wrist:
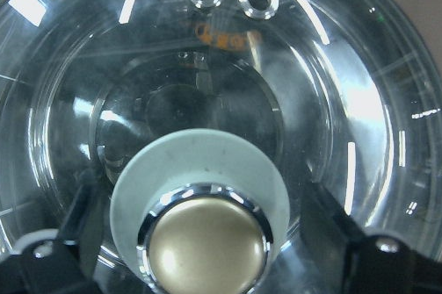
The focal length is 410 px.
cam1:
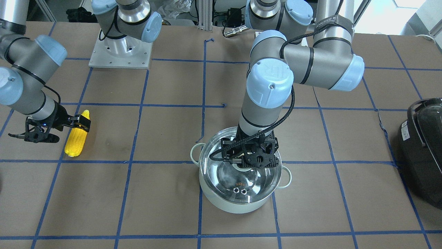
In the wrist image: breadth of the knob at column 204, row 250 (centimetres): 3.7
